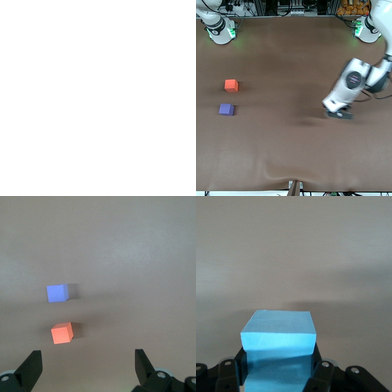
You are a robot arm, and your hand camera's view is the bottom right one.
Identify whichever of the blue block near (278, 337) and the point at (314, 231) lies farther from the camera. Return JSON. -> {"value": "point at (314, 231)"}
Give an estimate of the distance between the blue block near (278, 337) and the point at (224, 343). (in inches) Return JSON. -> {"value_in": 7.0}
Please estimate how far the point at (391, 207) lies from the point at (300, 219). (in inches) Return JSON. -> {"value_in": 5.5}
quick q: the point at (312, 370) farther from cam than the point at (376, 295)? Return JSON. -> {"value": false}
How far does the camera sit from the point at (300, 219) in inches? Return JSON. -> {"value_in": 9.6}
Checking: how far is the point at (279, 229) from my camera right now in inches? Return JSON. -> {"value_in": 9.6}
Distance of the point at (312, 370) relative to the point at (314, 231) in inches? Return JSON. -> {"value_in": 7.8}
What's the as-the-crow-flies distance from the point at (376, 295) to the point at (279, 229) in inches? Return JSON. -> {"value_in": 7.4}
